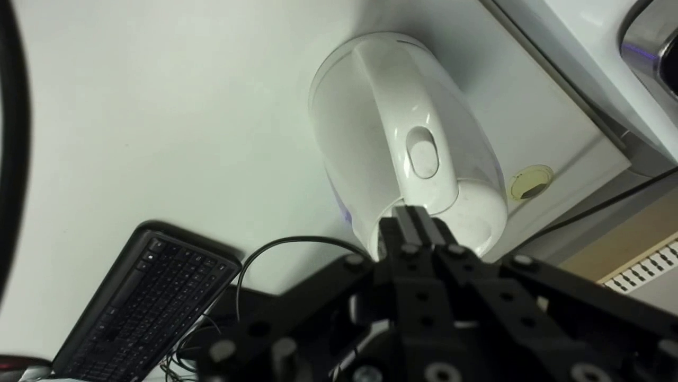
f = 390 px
### More than 300 millimetres between the camera and the surface at (124, 162)?
Yes.

### More than 730 millimetres between the camera and the surface at (153, 40)?
No.

### More than 180 millimetres between the camera and the surface at (616, 47)?
Yes.

### More than 700 millimetres between the camera and the surface at (270, 131)?
No.

### More than 200 millimetres between the camera and the surface at (63, 246)?
Yes.

